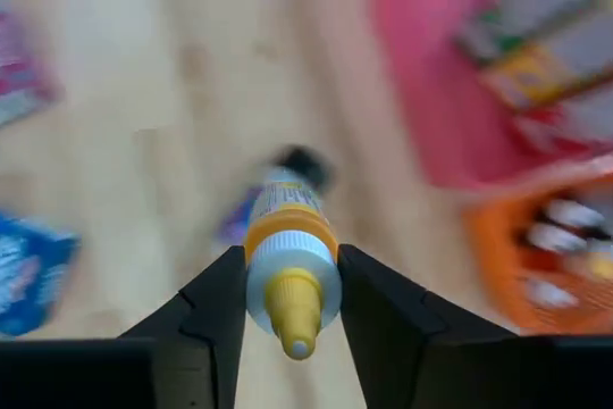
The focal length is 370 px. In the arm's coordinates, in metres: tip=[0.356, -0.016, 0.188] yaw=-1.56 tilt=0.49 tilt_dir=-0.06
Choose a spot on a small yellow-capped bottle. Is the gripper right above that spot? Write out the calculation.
Small yellow-capped bottle: pixel (290, 252)
Going straight down, the gripper lands at: (299, 266)
Offset right in the image ~ -0.004 m
Offset up in the image ~ 0.004 m
Image right, in the arm's axes = (cos(yaw), sin(yaw)) = (cos(-1.56), sin(-1.56)) = (0.011, -1.000)
Image up, in the arm's axes = (-sin(yaw), cos(yaw)) = (1.000, 0.011)
Move = offset right * image right + offset up * image up = -0.004 * (0.011, -1.000) + 0.004 * (1.000, 0.011) = (0.004, 0.004) m
Goal = tip + move = (0.356, -0.016) + (0.004, 0.004) = (0.360, -0.012) m
Length of the move = sqrt(0.004**2 + 0.004**2) = 0.006 m
Lined up (within 0.02 m)? 0.006 < 0.02, so yes
